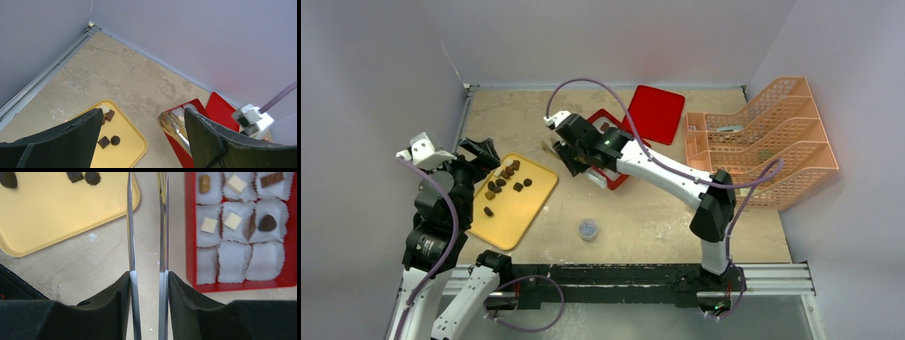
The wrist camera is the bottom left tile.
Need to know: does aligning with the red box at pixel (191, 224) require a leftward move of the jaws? No.
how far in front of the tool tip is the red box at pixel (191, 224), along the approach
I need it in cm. 13.5 centimeters.
